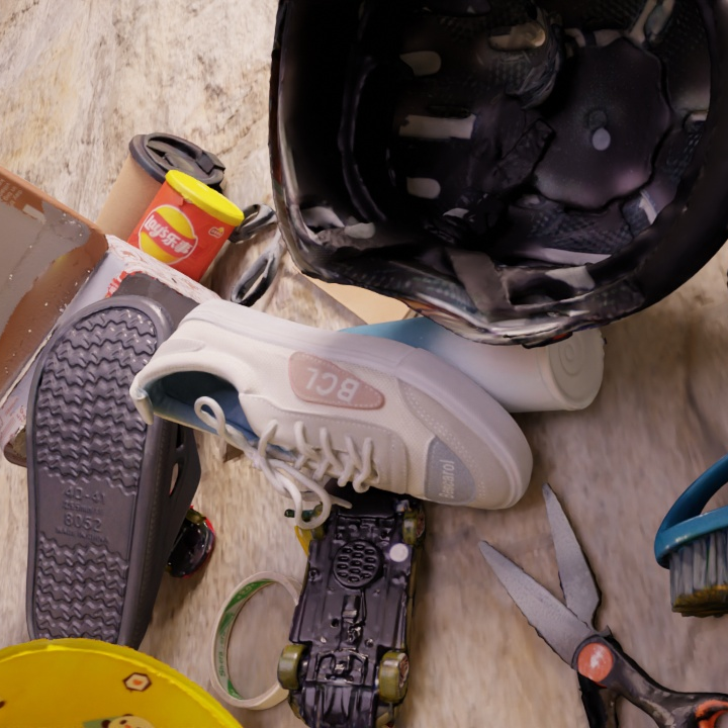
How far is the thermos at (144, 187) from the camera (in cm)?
85.5
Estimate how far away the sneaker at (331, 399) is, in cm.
52.5
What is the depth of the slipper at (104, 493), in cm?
65.6
